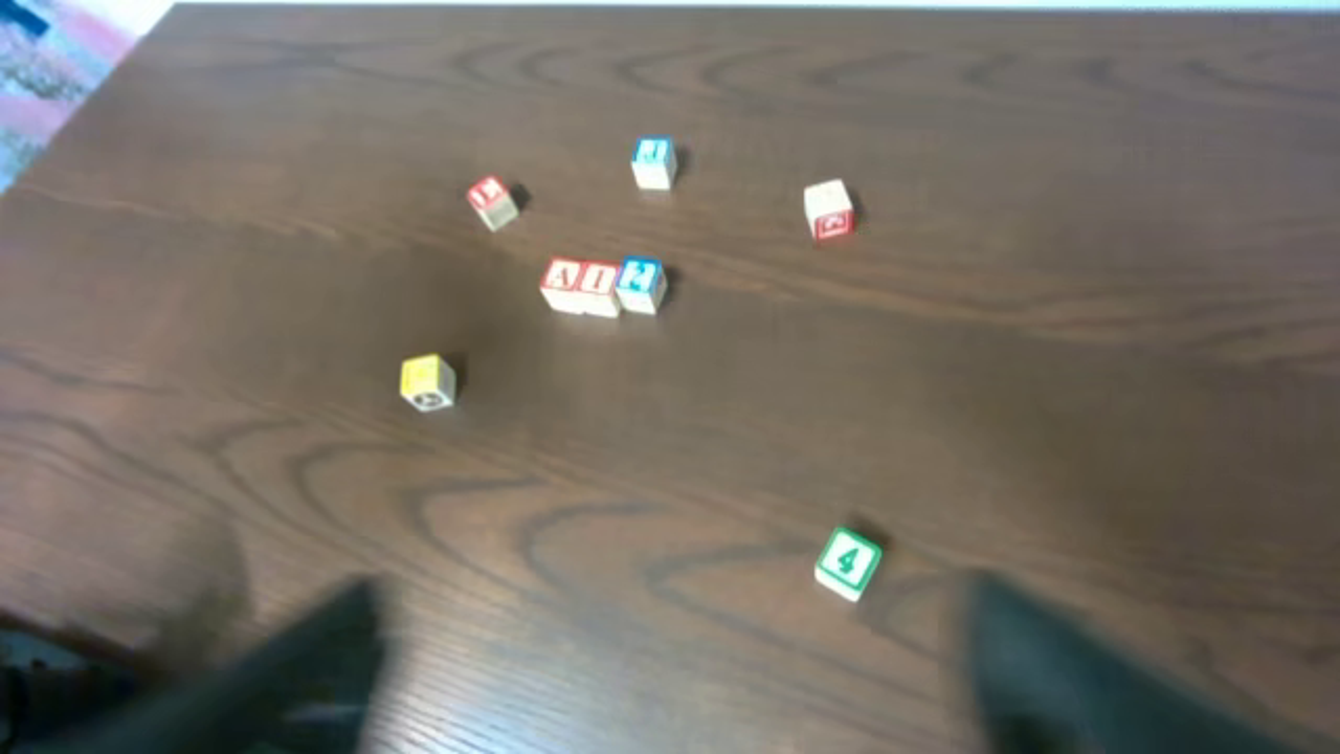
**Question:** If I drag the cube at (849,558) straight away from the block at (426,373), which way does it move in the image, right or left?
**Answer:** right

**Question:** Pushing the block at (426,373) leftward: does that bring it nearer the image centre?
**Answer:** no

